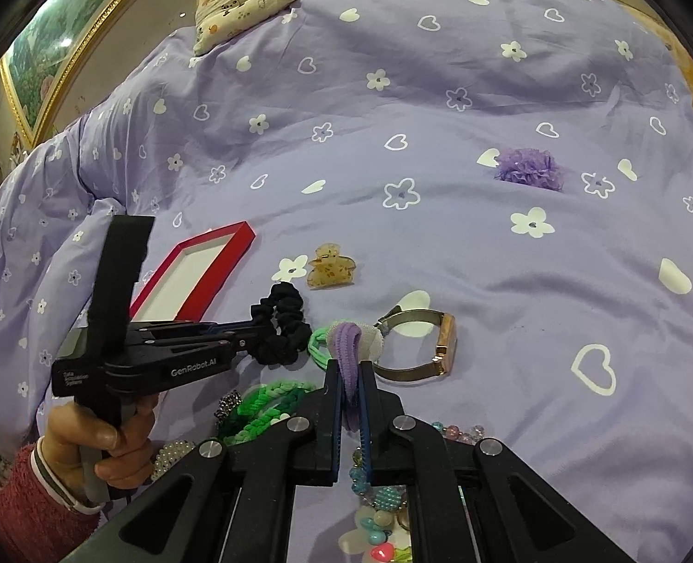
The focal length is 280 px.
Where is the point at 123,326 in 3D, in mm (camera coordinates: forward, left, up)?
(124, 127, -24)

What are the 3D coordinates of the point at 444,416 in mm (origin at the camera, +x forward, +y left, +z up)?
(145, -57, -78)

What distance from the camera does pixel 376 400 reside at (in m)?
0.088

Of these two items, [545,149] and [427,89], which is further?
[427,89]

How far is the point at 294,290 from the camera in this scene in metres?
0.256

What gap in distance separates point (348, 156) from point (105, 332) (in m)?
0.393

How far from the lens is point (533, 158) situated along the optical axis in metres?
0.233

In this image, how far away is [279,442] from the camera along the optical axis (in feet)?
0.216

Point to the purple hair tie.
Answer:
(350, 351)

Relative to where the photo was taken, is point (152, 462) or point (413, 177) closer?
point (152, 462)

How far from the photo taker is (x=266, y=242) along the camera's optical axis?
0.358 meters

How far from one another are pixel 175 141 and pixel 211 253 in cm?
34.7

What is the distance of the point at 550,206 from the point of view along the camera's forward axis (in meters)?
0.212

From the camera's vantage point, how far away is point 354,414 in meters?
0.111

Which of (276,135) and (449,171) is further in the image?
(276,135)

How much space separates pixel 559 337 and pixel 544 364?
0.024 m

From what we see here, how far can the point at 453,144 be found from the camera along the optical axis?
0.345 m

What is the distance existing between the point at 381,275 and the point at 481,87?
364mm
